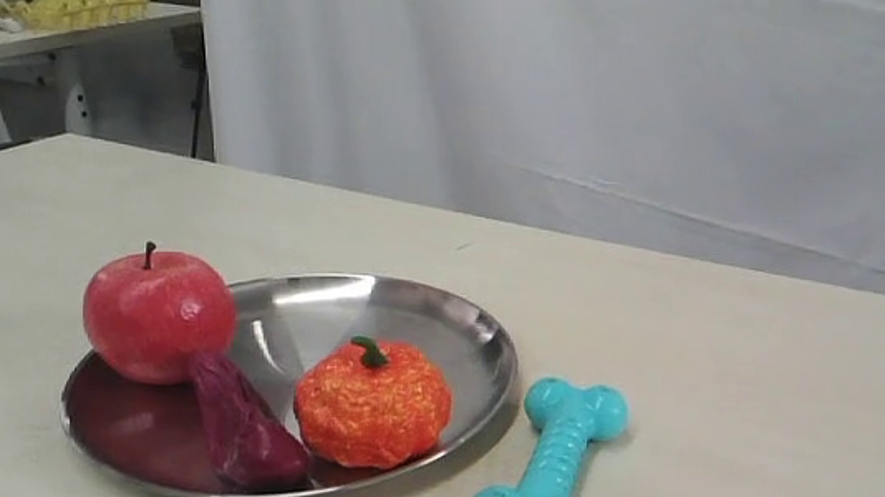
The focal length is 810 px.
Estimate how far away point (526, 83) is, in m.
1.109
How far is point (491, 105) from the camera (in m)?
1.144
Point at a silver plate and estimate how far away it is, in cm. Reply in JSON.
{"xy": [136, 429], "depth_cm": 45.3}
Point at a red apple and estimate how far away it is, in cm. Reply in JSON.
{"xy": [158, 307], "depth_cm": 46.2}
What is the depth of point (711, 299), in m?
0.636
